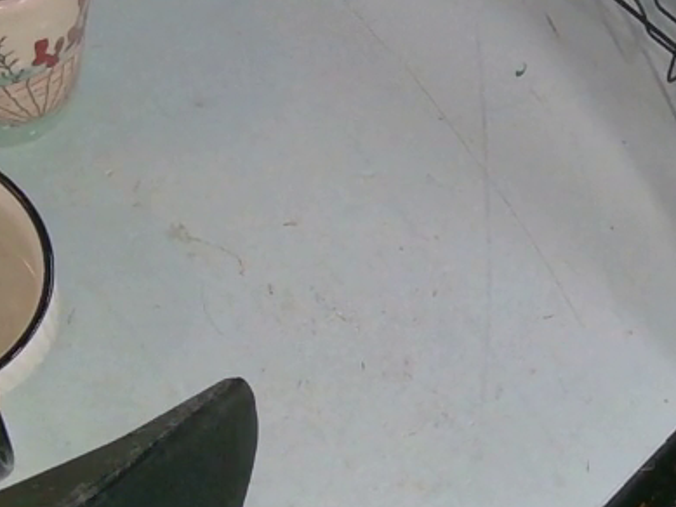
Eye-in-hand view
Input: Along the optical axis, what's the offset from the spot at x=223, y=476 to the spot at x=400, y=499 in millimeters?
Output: 256
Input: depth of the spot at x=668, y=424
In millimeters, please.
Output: 451
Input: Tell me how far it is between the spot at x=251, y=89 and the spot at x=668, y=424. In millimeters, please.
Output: 326
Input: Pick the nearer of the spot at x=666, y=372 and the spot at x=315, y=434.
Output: spot at x=315, y=434
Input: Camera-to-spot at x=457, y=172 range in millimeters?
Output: 447
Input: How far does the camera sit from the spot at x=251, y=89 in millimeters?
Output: 422
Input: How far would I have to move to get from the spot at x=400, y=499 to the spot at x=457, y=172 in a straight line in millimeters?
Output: 192
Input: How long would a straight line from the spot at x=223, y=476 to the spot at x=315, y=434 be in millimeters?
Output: 258
